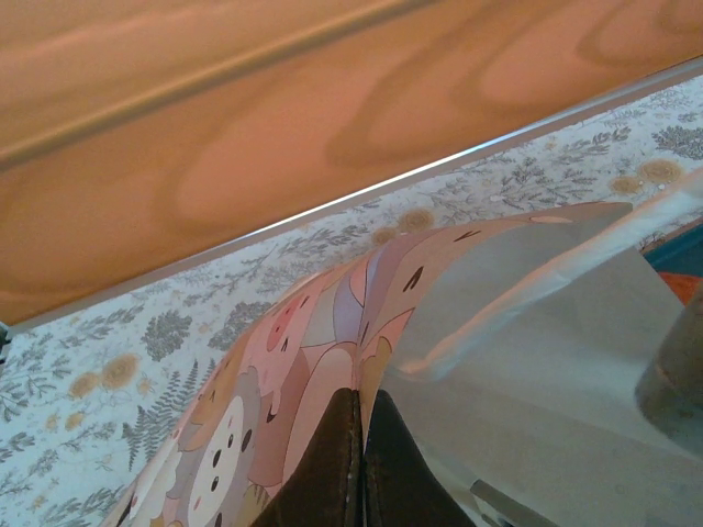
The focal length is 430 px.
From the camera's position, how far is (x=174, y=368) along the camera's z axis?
43.2 cm

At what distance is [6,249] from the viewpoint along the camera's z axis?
0.487 meters

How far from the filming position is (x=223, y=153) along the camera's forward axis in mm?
483

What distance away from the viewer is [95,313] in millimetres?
508

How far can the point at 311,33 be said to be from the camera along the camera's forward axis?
16.66 inches

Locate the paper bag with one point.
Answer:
(528, 340)

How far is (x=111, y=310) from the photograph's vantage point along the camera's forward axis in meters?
0.506

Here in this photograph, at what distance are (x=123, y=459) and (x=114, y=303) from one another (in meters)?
0.199

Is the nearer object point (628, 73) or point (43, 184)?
point (43, 184)

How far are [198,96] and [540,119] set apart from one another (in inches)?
16.98

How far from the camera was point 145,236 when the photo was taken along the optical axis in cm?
52.7

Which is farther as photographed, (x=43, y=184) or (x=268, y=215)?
(x=268, y=215)

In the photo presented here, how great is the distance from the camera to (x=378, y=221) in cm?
49.9

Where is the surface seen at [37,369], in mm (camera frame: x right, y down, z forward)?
(-350, 120, 472)

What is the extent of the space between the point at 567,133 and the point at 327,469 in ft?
1.843

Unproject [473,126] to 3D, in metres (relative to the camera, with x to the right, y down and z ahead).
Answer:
(0.157, -0.175, 0.552)

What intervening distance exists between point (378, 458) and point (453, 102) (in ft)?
1.711

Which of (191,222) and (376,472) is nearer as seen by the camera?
(376,472)
